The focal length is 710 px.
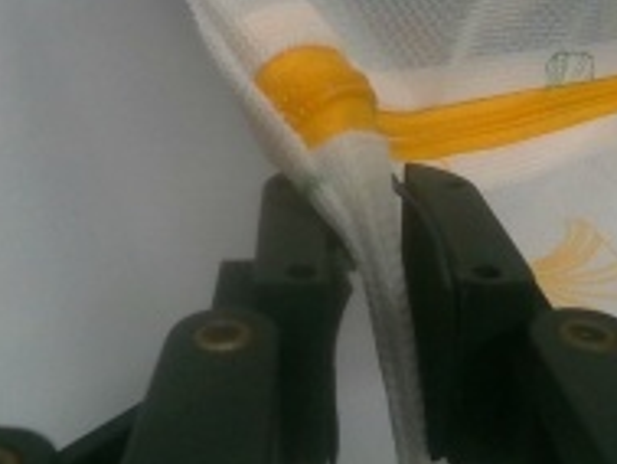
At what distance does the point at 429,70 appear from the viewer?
203mm

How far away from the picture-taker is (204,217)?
6.91 inches

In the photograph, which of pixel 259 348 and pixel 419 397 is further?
pixel 419 397

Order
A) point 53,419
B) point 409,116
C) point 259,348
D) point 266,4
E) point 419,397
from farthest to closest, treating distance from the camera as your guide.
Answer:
point 409,116 > point 53,419 > point 266,4 > point 419,397 > point 259,348

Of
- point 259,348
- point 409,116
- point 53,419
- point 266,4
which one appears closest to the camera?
point 259,348

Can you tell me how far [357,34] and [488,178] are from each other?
5.7 cm

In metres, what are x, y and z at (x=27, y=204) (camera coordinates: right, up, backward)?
(-0.064, 0.006, -0.160)

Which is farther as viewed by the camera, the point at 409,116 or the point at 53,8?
the point at 409,116

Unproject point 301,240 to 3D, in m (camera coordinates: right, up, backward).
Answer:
(-0.001, -0.001, -0.094)

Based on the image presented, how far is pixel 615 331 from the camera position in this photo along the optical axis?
0.078 meters

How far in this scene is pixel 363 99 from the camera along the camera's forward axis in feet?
0.410

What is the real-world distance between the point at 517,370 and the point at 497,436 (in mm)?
10

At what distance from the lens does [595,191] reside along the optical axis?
0.223 m

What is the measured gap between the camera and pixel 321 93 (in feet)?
0.394

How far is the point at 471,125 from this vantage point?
207mm

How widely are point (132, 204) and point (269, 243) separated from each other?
85 millimetres

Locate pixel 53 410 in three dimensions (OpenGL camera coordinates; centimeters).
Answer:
(-5.6, -3.9, -15.8)

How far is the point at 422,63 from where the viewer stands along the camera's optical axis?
20.2cm

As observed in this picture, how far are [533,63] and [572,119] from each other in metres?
0.022

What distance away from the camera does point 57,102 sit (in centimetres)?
16.4

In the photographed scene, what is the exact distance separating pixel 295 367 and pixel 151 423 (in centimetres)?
2.4

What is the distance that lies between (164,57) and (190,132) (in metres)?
0.020
